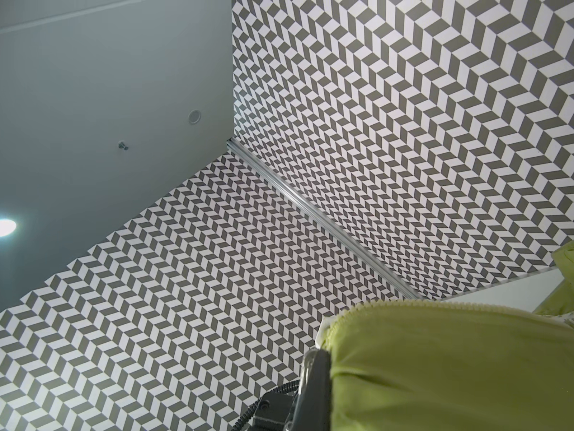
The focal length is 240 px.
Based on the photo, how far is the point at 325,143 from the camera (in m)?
0.700

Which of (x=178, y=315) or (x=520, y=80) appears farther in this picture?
(x=178, y=315)

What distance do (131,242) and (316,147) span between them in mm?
644

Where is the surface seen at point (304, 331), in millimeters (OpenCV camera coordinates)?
(65, 371, 807)

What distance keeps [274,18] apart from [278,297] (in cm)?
73.7

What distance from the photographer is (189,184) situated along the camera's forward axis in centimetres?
93.2

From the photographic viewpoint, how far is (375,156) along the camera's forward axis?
0.615m

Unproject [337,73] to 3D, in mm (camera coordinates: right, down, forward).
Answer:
(120, -301, 543)

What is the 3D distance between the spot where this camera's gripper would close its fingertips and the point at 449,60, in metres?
0.505

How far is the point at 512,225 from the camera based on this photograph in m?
0.482

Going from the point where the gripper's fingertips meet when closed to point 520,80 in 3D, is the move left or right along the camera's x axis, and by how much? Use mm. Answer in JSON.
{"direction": "right", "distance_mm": 357}

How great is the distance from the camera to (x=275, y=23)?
0.574m

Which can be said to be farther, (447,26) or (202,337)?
(202,337)

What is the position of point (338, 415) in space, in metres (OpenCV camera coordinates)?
(0.014, 0.052, 0.064)

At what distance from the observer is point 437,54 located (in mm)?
398

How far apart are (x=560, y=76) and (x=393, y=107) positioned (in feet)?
0.849

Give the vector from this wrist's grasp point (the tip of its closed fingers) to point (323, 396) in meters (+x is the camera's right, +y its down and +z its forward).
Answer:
(-0.001, -0.004, -0.025)

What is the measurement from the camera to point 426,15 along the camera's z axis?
37.8 cm

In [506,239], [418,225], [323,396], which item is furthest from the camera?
[418,225]

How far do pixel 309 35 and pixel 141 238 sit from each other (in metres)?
0.734

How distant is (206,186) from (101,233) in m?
0.329

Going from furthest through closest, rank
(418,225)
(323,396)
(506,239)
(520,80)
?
(418,225) > (506,239) > (520,80) > (323,396)

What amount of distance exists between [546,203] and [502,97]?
22.4cm

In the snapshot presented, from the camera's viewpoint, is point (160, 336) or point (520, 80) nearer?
point (520, 80)

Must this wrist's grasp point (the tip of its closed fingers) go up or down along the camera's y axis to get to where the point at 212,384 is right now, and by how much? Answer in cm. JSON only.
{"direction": "down", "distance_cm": 40.5}

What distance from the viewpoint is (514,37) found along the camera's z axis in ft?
1.050

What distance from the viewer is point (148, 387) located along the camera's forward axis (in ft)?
2.284
